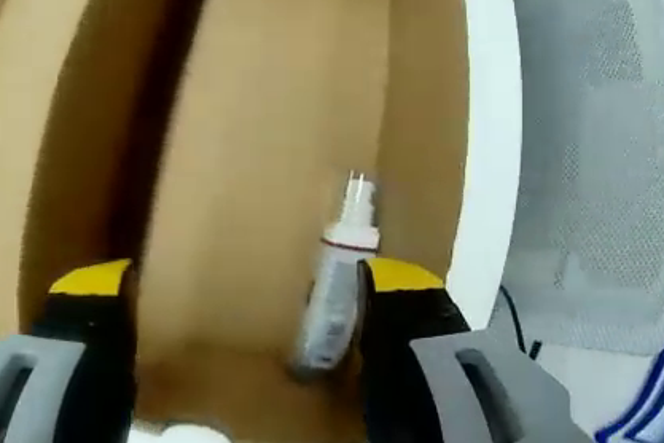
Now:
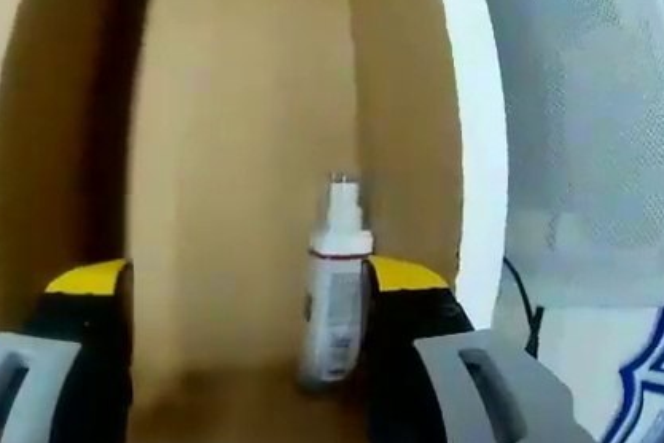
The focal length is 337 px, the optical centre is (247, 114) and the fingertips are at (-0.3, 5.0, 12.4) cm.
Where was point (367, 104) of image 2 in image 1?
[390, 116]
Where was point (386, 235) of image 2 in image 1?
[390, 237]
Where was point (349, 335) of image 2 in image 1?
[341, 323]
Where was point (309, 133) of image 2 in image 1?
[336, 133]
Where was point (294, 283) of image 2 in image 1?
[301, 269]
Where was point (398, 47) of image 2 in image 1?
[425, 65]
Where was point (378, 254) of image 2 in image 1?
[380, 253]
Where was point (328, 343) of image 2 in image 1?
[323, 330]
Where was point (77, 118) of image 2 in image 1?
[128, 95]
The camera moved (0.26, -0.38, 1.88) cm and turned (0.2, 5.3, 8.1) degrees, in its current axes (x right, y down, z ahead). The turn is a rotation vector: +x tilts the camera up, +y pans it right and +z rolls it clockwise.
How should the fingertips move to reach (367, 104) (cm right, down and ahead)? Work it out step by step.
Same point in image 1: (390, 116)
Lens distortion: too large to triangulate
Depth ≈ 17.6 cm
Right of the camera ≈ 6.5 cm
Down from the camera ≈ -0.6 cm
Offset = (right, down, depth) − fingertips = (6.5, -0.6, 17.6) − (-0.3, 5.0, 12.4) = (6.8, -5.6, 5.2) cm
If I closed now, would that point be between the fingertips? no
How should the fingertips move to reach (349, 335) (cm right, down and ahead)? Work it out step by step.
Same point in image 1: (341, 323)
Lens distortion: too large to triangulate
Depth ≈ 13.2 cm
Right of the camera ≈ 4.9 cm
Down from the camera ≈ 10.7 cm
Offset = (right, down, depth) − fingertips = (4.9, 10.7, 13.2) − (-0.3, 5.0, 12.4) = (5.2, 5.7, 0.8) cm
If I closed now, would that point be between the fingertips? no
